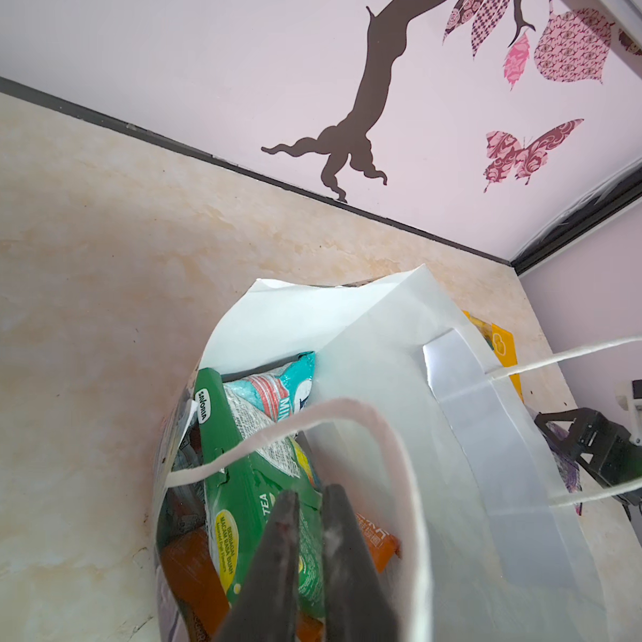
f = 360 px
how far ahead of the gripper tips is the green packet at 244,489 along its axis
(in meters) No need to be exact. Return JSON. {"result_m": 0.07}
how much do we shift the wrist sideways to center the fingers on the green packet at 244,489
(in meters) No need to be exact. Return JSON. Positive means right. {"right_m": -0.03}
